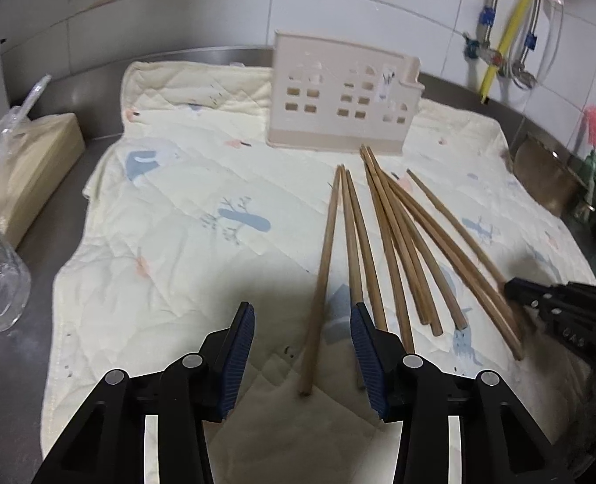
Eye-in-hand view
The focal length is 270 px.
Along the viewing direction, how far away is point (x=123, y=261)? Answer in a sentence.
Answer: Point (x=123, y=261) sits 0.175 m from the camera.
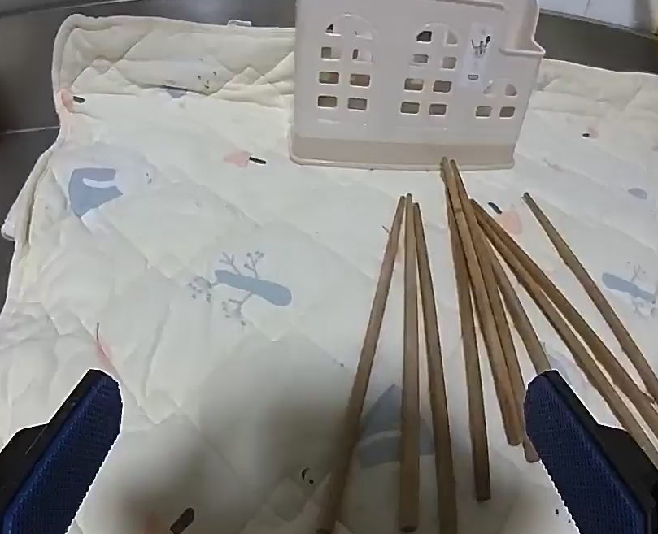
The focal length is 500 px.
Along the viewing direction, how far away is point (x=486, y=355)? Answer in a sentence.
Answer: Point (x=486, y=355) sits 0.260 m from the camera.
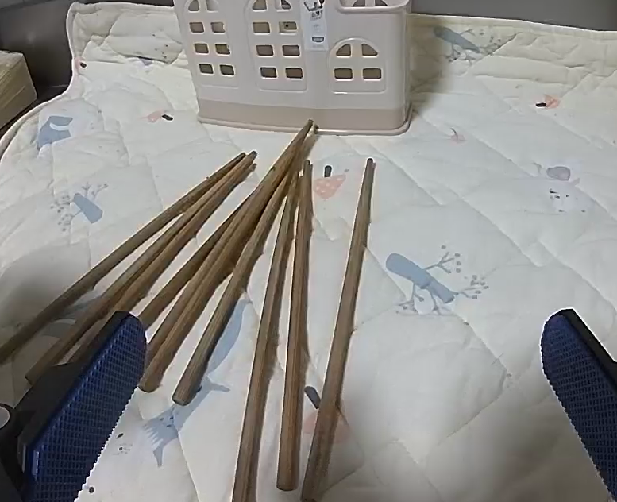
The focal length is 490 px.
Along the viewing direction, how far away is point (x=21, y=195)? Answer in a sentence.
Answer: Point (x=21, y=195) sits 0.376 m from the camera.
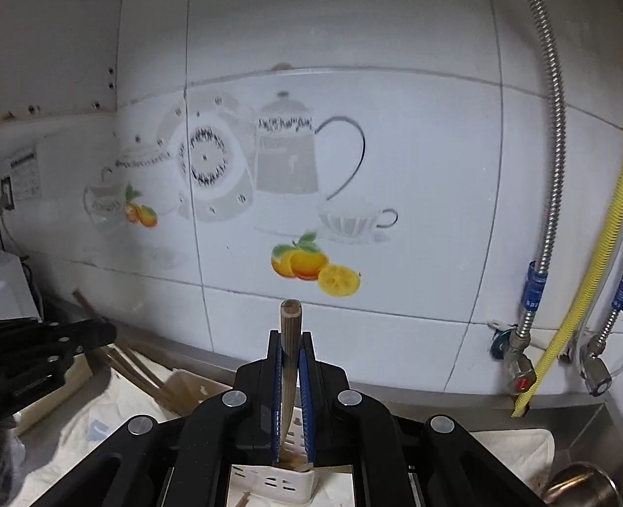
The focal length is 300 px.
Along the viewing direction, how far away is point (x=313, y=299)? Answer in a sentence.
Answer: Point (x=313, y=299) sits 0.338 m from the camera.
